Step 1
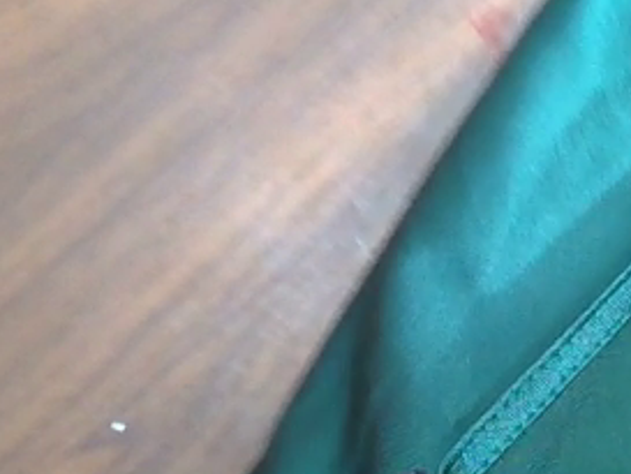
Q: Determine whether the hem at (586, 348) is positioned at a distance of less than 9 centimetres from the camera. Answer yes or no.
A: no
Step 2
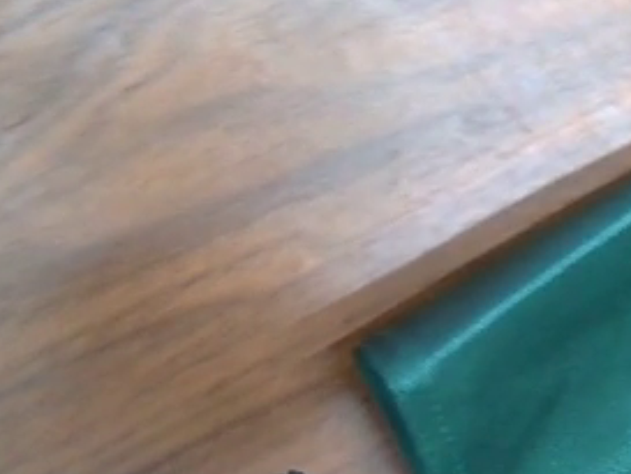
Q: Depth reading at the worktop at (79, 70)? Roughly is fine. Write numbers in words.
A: nineteen centimetres
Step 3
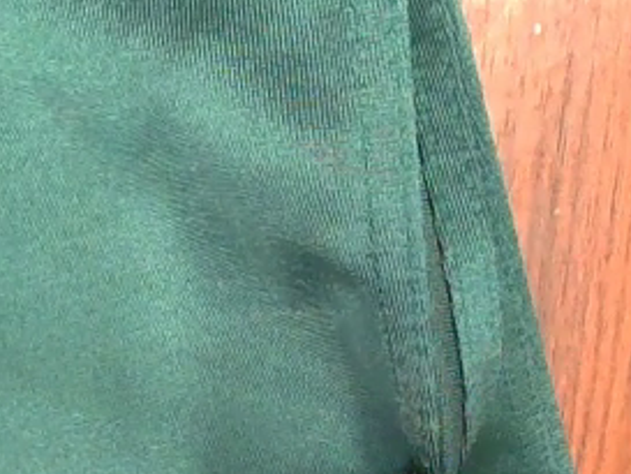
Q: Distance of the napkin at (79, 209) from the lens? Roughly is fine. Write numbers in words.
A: eighteen centimetres
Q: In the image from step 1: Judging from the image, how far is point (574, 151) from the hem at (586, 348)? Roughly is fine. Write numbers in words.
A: five centimetres
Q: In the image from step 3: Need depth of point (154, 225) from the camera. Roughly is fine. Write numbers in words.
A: eighteen centimetres
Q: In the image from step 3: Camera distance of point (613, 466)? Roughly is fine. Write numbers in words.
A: nineteen centimetres
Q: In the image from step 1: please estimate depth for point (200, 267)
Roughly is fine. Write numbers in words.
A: twenty-four centimetres
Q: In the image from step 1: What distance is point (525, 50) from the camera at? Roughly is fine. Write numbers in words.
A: twenty-two centimetres
